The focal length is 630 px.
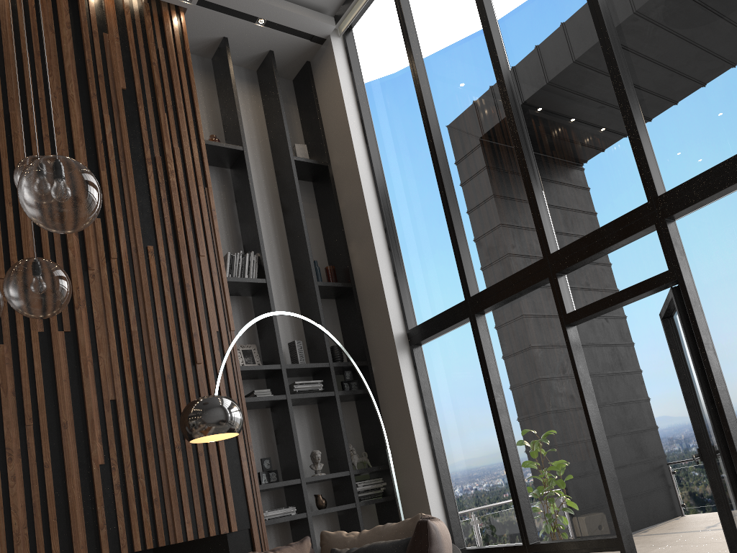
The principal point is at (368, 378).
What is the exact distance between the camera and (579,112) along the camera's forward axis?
14.7 feet

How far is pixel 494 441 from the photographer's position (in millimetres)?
5293

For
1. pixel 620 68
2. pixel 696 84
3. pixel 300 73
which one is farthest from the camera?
pixel 300 73

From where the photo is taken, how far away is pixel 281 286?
20.5ft

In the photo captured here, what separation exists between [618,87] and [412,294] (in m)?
2.54

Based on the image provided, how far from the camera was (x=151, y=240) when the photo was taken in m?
5.07

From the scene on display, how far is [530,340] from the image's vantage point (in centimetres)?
493

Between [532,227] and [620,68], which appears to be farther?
[532,227]

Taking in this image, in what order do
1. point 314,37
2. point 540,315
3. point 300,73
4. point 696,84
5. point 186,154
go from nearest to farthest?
1. point 696,84
2. point 540,315
3. point 186,154
4. point 314,37
5. point 300,73

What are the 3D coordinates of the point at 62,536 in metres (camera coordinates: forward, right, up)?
(4.15, -2.01, -1.04)

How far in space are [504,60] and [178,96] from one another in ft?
9.19

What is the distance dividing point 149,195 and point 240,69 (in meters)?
2.38

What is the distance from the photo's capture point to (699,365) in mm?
3869

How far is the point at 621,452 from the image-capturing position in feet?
27.5

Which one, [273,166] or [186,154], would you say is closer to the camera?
[186,154]

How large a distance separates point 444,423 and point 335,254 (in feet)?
7.02

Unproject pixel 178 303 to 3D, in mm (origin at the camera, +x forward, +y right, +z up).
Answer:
(5030, -1520, 603)

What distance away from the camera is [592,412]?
4.45 meters

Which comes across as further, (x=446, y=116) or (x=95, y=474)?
(x=446, y=116)

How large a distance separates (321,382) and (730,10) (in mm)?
4026

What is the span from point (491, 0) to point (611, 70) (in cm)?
151

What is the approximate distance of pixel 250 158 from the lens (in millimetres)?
6453

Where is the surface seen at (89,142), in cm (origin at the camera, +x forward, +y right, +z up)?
(499, -221, 187)
